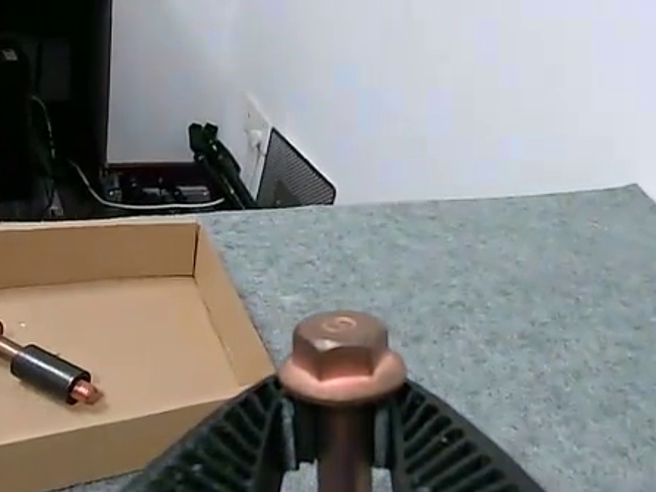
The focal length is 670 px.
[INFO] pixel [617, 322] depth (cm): 49.7
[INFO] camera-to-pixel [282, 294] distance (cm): 47.8
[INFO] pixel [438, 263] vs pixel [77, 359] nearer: pixel [77, 359]
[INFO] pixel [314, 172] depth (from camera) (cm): 124.1
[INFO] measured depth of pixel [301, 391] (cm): 11.9
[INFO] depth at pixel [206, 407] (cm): 30.9
